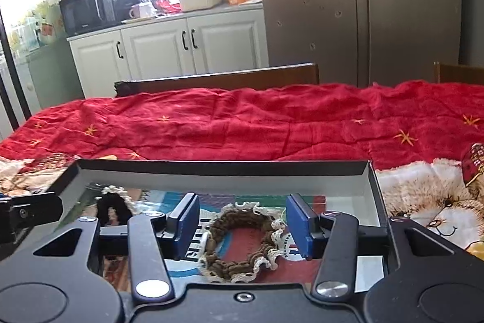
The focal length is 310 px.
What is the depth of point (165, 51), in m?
1.753
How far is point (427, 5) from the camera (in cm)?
107.6
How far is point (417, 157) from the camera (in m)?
0.297
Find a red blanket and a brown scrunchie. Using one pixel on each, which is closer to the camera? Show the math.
Red blanket: pixel (406, 123), depth ~ 36.6 cm
Brown scrunchie: pixel (235, 218), depth ~ 24.6 cm
Comparison: 24.6 < 36.6
Closer: brown scrunchie
